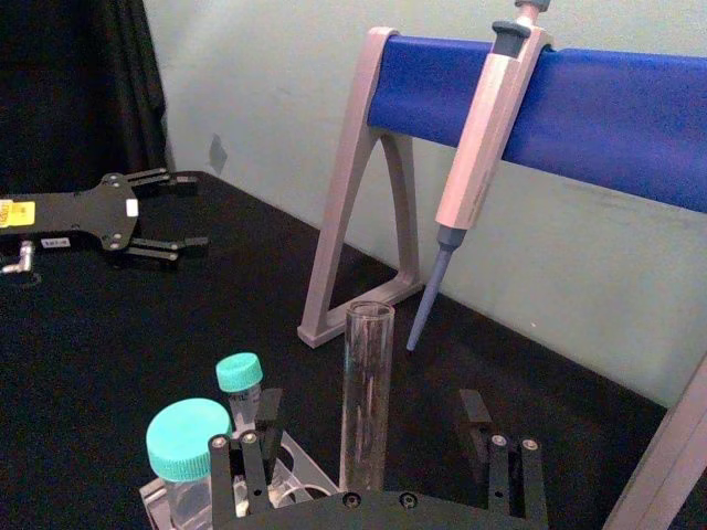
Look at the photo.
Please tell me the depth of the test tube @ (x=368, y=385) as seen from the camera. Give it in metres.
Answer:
0.140 m
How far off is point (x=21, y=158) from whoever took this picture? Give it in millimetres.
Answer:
797 mm
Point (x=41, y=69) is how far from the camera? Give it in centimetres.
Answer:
77.0 cm
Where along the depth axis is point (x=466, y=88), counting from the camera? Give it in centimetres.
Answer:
28.5 cm
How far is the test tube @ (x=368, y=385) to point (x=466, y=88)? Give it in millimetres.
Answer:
224 mm
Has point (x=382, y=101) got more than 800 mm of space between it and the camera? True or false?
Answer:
False
